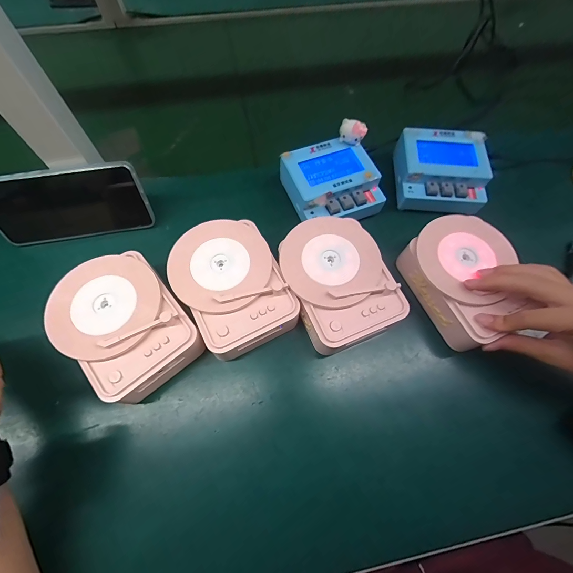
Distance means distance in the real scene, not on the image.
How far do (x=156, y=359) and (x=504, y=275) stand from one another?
12.71 inches

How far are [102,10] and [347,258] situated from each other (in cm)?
66.4

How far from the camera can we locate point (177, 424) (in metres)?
0.291

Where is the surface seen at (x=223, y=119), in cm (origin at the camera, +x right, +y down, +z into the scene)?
(-10.1, -26.6, 46.9)

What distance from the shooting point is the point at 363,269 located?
300mm

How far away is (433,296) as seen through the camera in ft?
1.010

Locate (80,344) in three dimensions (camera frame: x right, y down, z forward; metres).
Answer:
(-0.182, 0.051, 0.260)

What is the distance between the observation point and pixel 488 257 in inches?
12.05

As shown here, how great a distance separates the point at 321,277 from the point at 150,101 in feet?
1.443

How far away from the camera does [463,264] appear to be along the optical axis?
0.303m

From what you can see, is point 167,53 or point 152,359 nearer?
point 152,359

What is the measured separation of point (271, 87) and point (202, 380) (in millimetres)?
483

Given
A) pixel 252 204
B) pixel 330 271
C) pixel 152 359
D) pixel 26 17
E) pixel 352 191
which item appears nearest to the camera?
pixel 152 359

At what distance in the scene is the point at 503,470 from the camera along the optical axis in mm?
299

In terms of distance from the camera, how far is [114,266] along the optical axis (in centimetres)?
29.2

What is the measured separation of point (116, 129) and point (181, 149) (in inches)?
4.33

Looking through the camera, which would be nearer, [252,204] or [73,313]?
[73,313]

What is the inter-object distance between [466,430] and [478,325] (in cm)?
12.6

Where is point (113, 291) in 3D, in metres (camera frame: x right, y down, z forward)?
(-0.165, 0.005, 0.283)

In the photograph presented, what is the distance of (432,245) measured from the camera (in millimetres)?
306

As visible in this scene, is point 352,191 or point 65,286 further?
point 352,191

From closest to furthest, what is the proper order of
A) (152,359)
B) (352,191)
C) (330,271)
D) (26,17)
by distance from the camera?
(152,359) < (330,271) < (352,191) < (26,17)

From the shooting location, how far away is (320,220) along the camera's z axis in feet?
1.032
